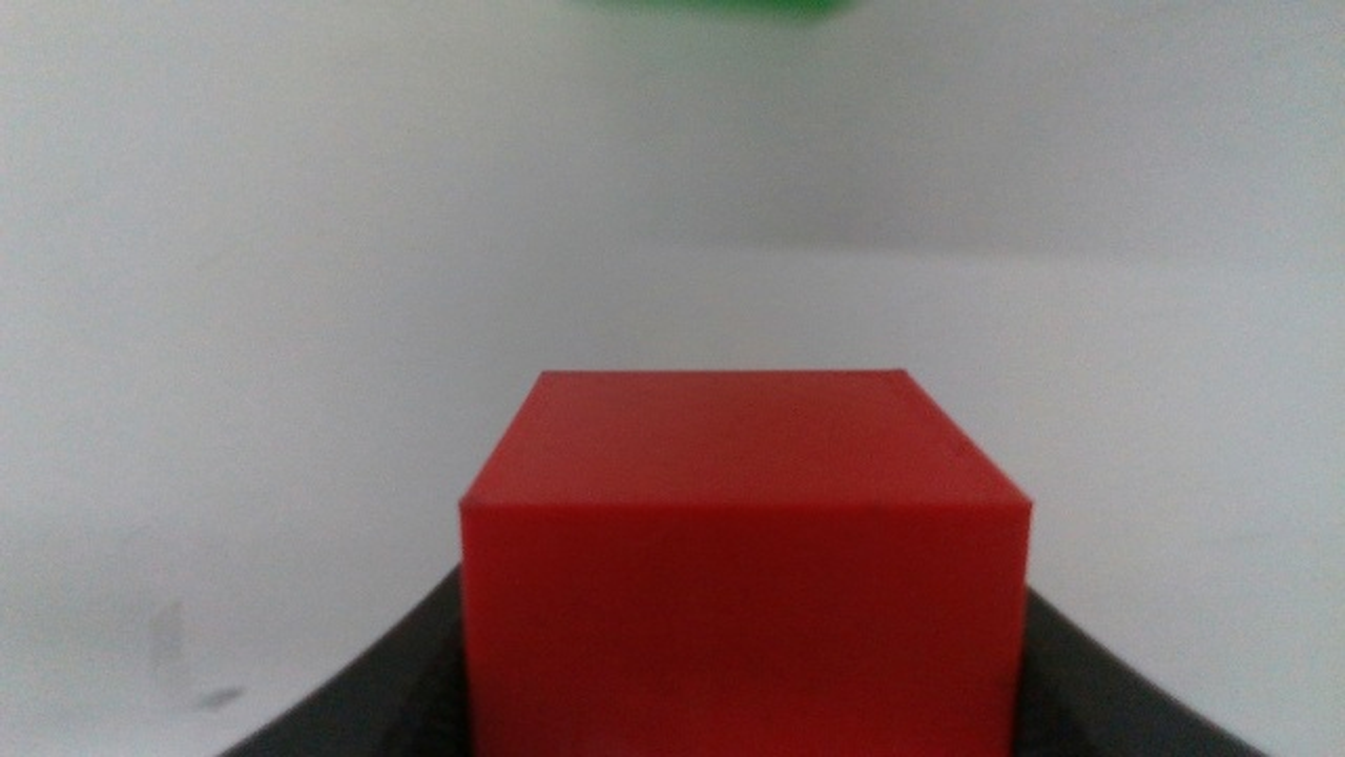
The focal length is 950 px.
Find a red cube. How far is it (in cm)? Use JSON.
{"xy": [749, 558], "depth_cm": 9.2}
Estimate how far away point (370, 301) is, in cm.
19.7
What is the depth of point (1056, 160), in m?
0.19
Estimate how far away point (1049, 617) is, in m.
0.10
